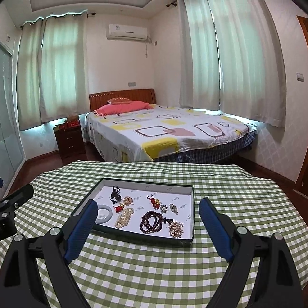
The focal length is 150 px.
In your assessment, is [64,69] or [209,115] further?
[64,69]

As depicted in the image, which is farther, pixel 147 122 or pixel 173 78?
pixel 173 78

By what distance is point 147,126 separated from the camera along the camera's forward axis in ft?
3.58

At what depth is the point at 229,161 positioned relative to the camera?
1.30m

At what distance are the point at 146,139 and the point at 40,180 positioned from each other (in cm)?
62.4

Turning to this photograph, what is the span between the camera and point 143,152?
726 mm

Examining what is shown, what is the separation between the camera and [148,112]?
200.5 centimetres

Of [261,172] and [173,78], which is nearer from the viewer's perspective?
[261,172]

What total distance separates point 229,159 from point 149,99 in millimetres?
2240

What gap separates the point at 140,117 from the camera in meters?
1.60

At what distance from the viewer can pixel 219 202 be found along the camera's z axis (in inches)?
16.39

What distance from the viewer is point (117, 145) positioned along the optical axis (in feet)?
3.25

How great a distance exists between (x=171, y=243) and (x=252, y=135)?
152.9cm

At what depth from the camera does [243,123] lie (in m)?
1.45

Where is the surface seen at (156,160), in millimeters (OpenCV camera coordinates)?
(14, 37, 775)

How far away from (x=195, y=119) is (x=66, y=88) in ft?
7.02

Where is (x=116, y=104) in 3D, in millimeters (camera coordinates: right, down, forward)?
(-609, -826, 2259)
